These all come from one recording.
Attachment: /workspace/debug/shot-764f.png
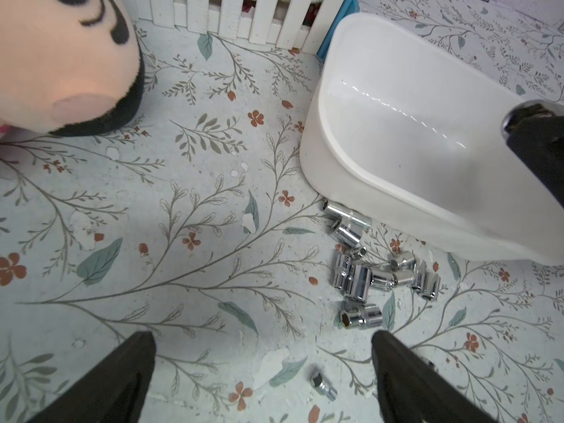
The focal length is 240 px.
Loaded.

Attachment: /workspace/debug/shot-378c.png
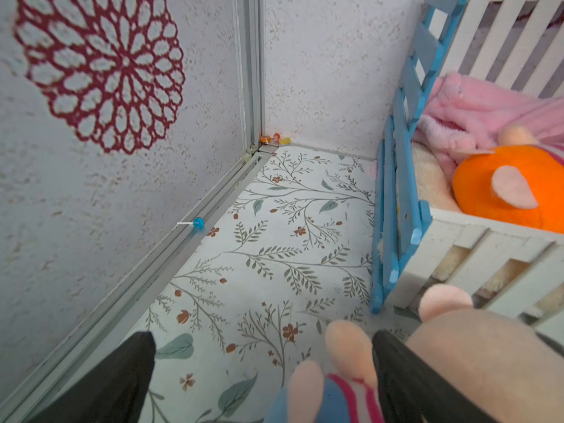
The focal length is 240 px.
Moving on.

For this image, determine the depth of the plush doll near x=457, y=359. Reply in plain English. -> About 4.2 in.
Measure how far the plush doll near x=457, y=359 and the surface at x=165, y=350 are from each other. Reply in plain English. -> I'd say 7.8 in.
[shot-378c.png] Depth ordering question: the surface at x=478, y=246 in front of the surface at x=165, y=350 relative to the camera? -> Yep.
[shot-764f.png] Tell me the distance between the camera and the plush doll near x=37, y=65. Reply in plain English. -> 3.9 in from the camera.
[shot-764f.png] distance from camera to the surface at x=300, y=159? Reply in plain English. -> 8.3 in from the camera.
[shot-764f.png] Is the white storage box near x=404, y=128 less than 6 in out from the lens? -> Nope.
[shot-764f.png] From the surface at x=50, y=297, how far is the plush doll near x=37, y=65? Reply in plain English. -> Around 4.8 in.
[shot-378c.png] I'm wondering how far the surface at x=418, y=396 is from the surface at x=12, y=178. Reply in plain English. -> approx 10.6 in
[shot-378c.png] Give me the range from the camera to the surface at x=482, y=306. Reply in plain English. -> I'd estimate 7.6 in.
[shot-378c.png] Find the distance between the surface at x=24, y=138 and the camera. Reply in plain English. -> 6.6 in or so.
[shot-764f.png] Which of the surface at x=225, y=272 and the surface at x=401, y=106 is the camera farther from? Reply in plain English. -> It would be the surface at x=401, y=106.
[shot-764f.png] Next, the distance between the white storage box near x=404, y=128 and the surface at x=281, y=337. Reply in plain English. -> 9.4 in or so.
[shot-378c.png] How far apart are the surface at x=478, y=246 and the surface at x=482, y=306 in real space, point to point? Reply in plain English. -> Just about 2.6 in.
